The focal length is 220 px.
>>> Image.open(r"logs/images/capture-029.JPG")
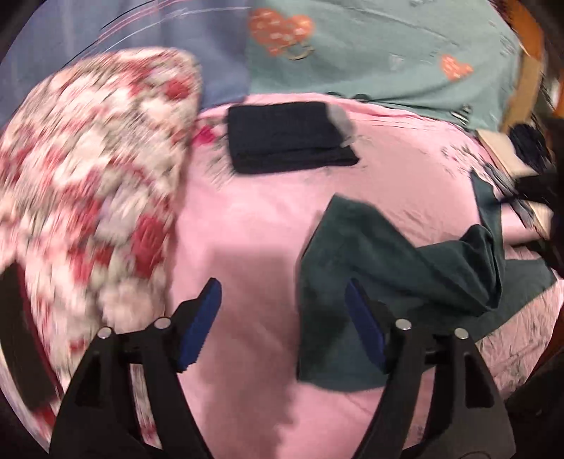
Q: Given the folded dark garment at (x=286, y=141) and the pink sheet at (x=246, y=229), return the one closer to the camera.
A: I'd say the pink sheet.
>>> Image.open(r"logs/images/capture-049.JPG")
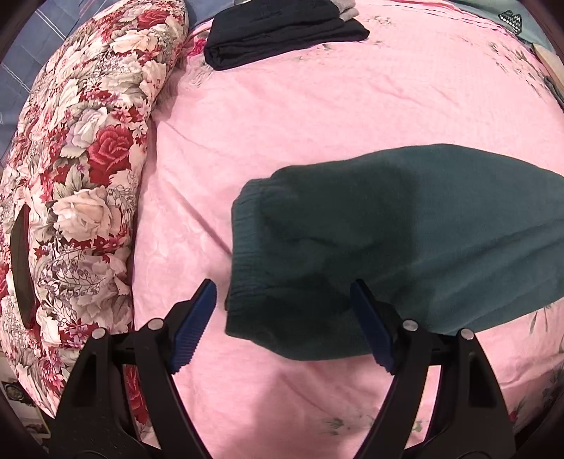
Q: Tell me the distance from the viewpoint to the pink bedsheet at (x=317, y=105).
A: It's 0.187 meters away.
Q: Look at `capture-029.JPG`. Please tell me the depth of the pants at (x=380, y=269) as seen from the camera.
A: 0.235 meters, roughly.
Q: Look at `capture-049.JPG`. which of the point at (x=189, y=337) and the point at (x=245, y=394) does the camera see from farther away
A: The point at (x=245, y=394) is more distant.
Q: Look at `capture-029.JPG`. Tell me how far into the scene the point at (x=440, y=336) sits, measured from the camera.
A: The camera is 0.062 meters from the point at (x=440, y=336).
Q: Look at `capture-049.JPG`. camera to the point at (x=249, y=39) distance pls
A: Its depth is about 0.202 meters.
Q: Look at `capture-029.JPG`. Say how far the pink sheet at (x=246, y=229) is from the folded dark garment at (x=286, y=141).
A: Straight line: 0.153 meters.
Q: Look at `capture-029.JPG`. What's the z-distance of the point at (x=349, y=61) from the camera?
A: Maybe 0.437 meters.
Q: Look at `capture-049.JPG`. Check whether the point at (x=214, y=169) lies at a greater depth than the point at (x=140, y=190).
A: no
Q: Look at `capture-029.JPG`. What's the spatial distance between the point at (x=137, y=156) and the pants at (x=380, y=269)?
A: Straight line: 0.315 meters.
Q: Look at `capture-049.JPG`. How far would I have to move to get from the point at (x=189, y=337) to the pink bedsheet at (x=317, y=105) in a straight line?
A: Around 0.211 meters.
